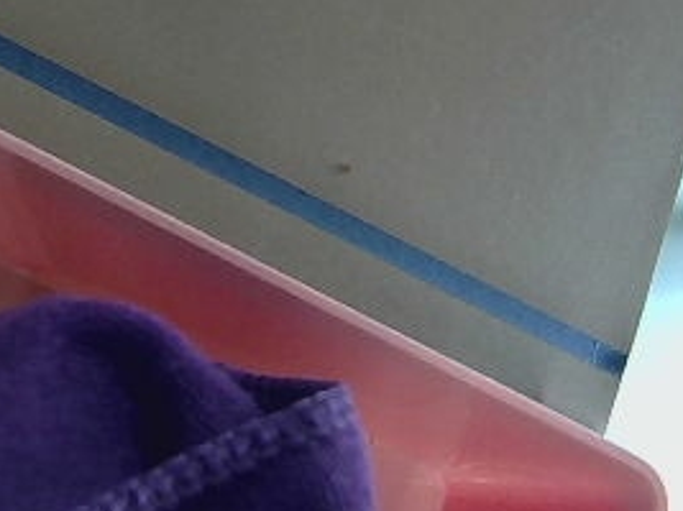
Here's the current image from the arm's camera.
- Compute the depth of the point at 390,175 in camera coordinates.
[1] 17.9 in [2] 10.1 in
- [1]
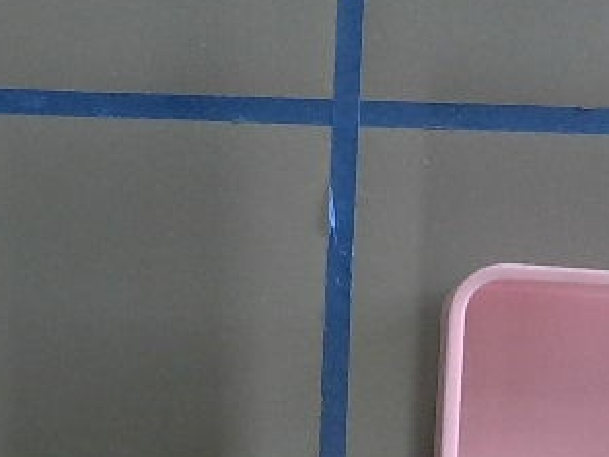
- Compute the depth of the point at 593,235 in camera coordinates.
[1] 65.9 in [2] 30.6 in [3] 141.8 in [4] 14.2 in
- [4]
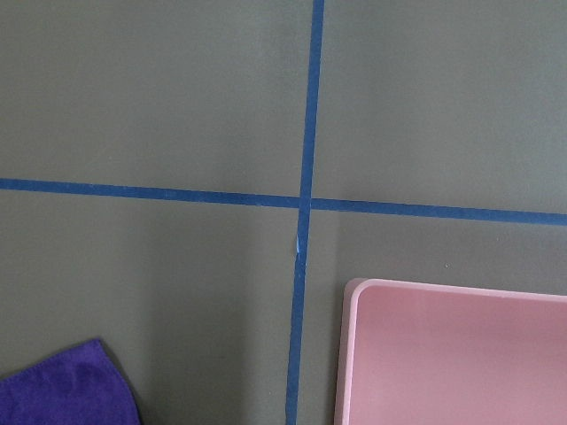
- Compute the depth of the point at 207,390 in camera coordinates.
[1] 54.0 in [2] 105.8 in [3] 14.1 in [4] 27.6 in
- [3]
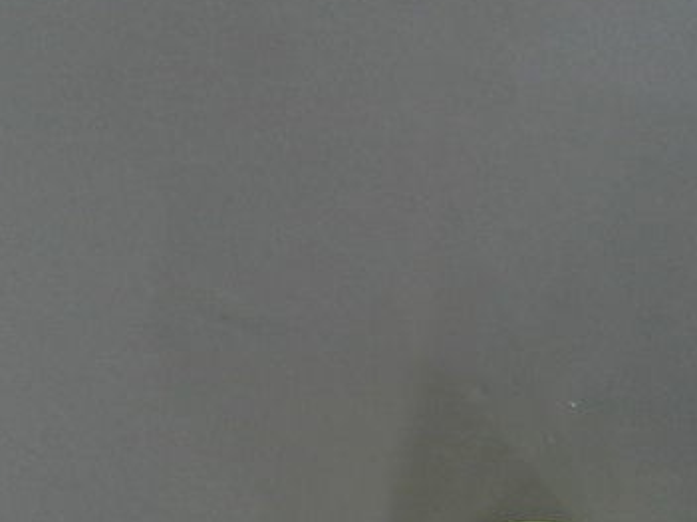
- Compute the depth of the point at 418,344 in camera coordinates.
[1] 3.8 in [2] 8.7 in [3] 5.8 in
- [2]
